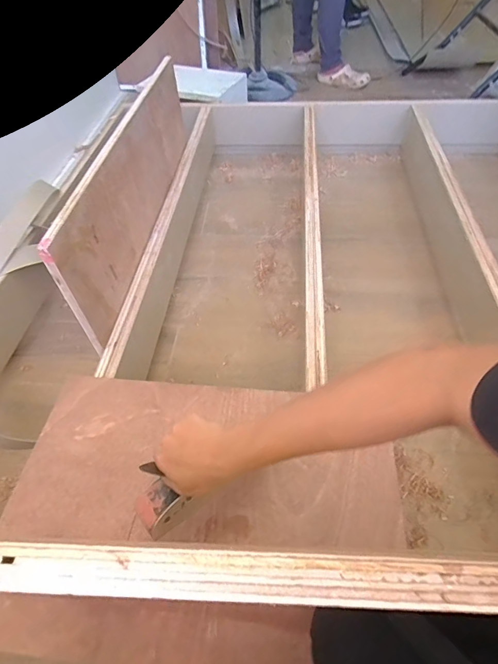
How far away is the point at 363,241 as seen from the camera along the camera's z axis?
4.329ft

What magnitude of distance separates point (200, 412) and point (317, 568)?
47.5 centimetres

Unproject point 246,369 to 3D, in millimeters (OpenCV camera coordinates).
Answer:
(-6, 91, 950)

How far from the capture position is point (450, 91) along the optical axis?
211.5cm

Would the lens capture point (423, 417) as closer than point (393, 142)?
Yes

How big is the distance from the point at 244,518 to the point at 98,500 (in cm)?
21.2

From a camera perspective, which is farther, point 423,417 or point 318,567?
point 423,417

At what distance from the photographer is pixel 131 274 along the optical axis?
0.88 m

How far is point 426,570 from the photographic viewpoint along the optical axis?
0.17m

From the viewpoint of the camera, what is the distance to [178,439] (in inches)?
17.41

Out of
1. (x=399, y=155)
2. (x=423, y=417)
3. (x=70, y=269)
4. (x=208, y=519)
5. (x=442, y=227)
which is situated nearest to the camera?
(x=423, y=417)

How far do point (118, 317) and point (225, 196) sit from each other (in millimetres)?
835

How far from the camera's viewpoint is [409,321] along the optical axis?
99.8 centimetres

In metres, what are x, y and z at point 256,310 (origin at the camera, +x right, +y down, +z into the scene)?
(0.022, -0.061, 1.081)

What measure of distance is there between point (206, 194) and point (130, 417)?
105.7 cm

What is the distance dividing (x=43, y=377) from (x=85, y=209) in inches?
19.08

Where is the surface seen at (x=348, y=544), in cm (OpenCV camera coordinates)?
(13.1, 28.0, 51.1)

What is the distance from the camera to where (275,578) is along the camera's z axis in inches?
6.93

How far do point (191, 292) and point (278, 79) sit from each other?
158.4 centimetres

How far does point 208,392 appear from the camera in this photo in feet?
2.21

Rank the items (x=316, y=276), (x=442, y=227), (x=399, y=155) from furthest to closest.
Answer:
(x=399, y=155) → (x=442, y=227) → (x=316, y=276)

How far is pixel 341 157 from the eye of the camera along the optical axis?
162.0 cm

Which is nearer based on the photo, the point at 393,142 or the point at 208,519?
the point at 208,519
